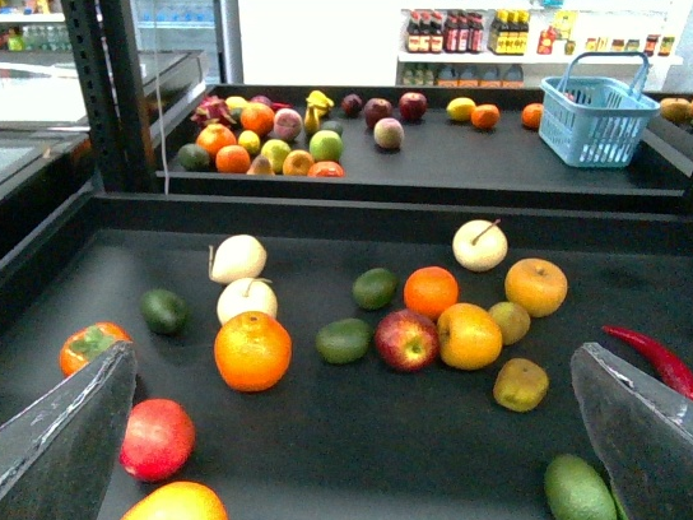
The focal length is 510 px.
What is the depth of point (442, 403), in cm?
61.5
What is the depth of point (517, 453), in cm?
55.5
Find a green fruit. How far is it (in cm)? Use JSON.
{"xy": [343, 342], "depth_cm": 65.6}
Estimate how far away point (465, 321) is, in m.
0.648
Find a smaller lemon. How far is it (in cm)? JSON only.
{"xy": [250, 142], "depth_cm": 132.6}
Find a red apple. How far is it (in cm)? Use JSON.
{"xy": [159, 437], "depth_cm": 50.1}
